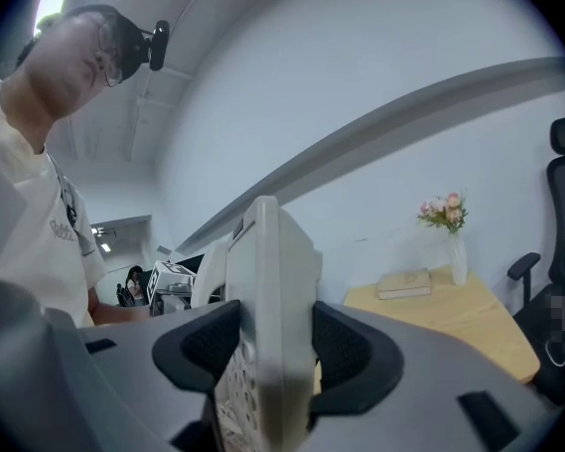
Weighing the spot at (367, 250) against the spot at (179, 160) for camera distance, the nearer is the spot at (367, 250).
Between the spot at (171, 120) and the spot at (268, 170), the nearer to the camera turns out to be the spot at (268, 170).
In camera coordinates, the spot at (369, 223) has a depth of 0.697 metres.
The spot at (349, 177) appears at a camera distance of 0.722 metres.
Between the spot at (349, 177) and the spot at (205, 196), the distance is 1.130 metres.
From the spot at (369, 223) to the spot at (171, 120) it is 2.642 metres.
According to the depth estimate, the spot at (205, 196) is 1.214 metres from the camera.
